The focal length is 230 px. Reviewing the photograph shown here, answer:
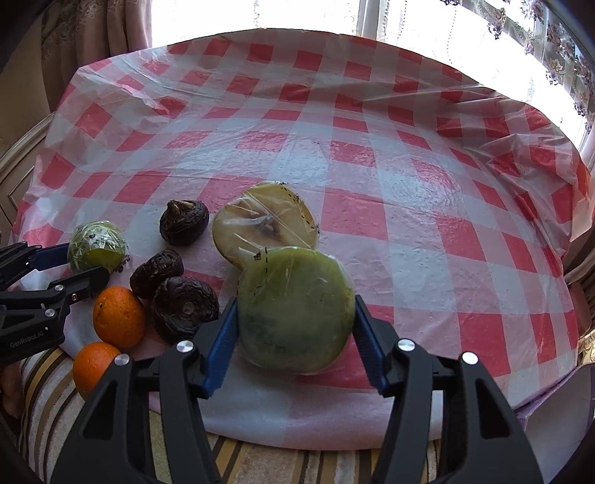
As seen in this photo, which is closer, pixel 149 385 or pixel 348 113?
pixel 149 385

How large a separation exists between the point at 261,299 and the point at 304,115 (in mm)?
338

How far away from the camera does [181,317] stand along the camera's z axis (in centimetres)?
10.6

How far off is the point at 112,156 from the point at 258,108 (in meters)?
0.270

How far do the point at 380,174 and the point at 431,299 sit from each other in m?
0.151

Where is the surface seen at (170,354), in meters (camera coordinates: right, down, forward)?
(-0.045, 0.039, 0.066)

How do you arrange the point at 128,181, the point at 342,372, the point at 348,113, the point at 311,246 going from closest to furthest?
the point at 342,372
the point at 311,246
the point at 128,181
the point at 348,113

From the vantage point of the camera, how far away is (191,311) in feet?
0.359

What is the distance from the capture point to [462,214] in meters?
0.207

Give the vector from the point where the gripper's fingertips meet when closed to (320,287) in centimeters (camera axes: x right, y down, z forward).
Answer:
(0.9, -1.8, -3.0)

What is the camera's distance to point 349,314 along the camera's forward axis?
0.322 ft

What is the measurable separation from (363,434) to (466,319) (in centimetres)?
11.2

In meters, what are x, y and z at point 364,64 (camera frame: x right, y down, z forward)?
(0.154, -0.408, 0.383)

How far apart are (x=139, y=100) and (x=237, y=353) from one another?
0.455 metres

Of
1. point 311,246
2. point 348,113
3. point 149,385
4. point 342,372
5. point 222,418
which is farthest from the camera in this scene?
point 348,113

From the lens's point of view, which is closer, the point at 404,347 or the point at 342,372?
the point at 404,347

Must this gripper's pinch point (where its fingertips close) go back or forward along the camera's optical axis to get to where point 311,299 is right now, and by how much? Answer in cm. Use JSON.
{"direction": "back", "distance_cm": 3.1}

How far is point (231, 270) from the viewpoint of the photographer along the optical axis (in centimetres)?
15.1

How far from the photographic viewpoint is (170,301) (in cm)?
10.5

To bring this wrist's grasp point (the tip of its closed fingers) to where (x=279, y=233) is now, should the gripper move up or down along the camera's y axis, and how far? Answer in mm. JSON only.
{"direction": "up", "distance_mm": 43}

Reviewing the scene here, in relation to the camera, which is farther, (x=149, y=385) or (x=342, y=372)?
(x=342, y=372)

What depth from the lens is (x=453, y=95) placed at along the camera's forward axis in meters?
0.335

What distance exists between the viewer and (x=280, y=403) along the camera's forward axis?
0.100 metres

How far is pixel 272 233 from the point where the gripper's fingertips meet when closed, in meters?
0.046

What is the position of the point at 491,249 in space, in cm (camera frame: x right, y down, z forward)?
(20.7, 0.5, 17.8)

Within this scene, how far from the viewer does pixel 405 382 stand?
5.6 cm

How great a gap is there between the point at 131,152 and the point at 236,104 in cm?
21.5
